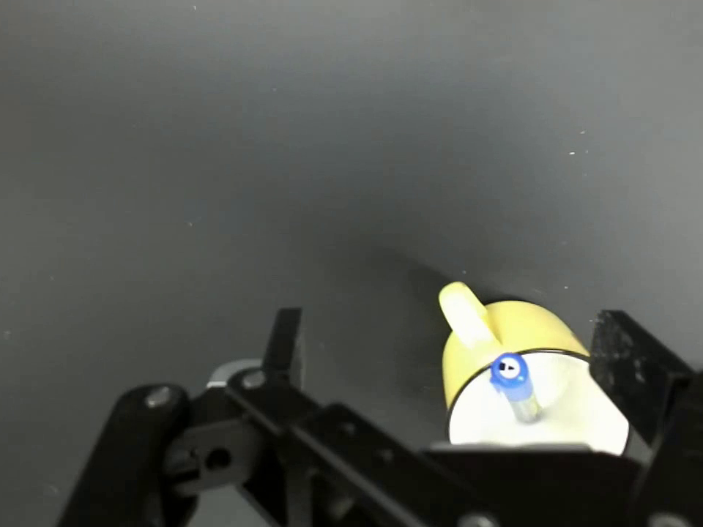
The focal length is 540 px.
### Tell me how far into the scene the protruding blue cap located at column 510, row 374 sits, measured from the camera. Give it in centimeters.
Somewhere near 24.8 cm.

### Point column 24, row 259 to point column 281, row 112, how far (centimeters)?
Around 20.9 cm.

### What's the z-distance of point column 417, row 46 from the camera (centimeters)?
Estimated at 31.2 cm.

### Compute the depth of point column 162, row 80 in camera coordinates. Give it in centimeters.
Roughly 33.0 cm.

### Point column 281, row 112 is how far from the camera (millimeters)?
Around 329 mm.

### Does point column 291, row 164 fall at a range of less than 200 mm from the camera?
No.

